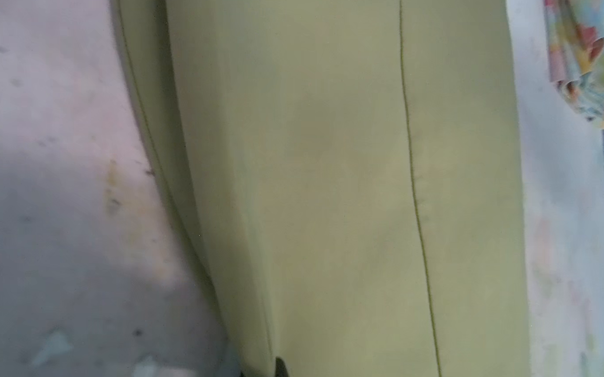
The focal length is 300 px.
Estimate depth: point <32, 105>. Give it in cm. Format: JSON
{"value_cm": 6.3}
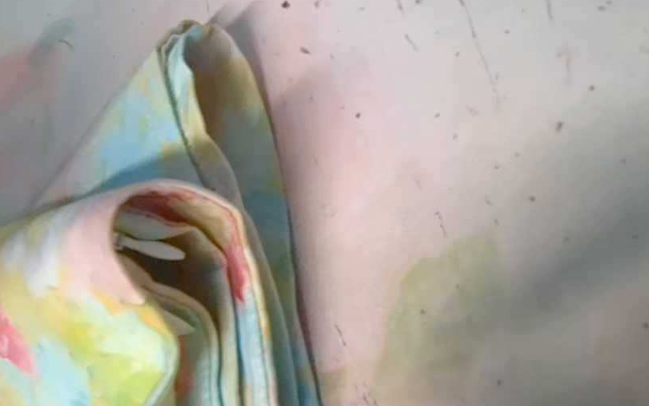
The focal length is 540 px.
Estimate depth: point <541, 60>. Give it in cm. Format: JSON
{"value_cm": 12.6}
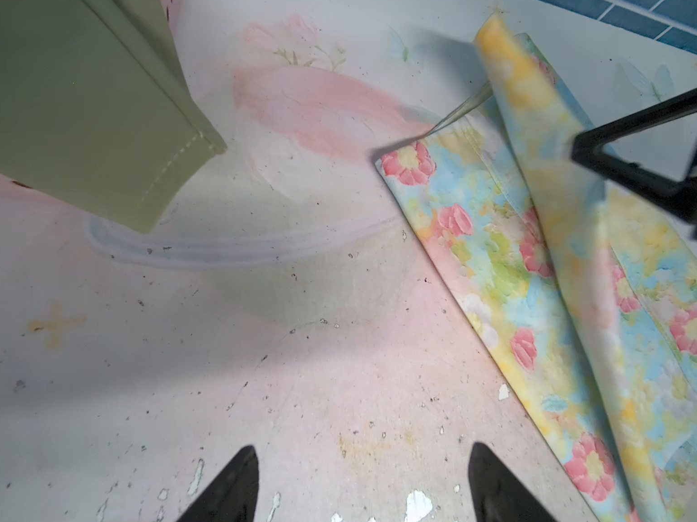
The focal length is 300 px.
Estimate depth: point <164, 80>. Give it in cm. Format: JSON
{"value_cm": 9.7}
